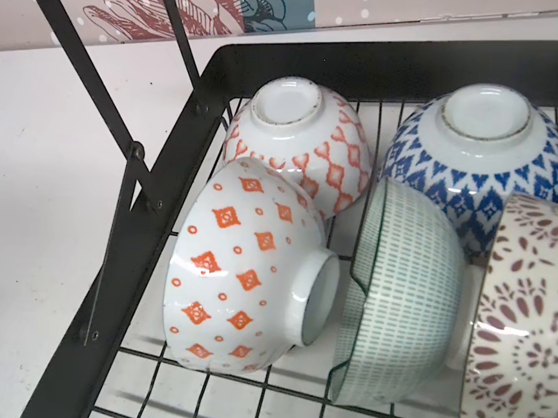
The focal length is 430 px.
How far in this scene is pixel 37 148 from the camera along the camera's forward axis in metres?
0.455

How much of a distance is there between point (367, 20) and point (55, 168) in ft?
1.229

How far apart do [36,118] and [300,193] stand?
15.75 inches

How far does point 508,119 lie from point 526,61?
0.296 ft

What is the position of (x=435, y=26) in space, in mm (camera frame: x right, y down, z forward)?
(157, -172, 480)

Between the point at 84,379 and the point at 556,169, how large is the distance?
0.293 meters

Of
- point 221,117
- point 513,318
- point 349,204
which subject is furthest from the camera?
point 221,117

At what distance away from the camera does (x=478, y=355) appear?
16.8 cm

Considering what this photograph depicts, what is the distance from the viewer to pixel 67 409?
0.736 feet

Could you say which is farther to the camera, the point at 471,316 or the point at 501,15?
the point at 501,15

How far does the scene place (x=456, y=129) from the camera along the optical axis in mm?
267

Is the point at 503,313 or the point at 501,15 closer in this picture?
the point at 503,313

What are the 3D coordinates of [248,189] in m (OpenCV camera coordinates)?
(-0.015, -0.008, 0.211)

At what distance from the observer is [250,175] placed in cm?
21.9

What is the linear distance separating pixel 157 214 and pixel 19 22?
48.6 centimetres

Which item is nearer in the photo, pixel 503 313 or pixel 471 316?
pixel 503 313

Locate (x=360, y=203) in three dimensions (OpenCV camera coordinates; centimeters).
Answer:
(6.0, -0.2, 33.8)

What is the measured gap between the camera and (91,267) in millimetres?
348

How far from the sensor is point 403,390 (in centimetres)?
19.3

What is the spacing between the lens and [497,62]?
33.6cm

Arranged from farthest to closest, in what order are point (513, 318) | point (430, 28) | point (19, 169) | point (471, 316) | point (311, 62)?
point (430, 28)
point (19, 169)
point (311, 62)
point (471, 316)
point (513, 318)

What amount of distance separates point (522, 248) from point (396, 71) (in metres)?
0.216

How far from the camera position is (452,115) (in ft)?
0.903
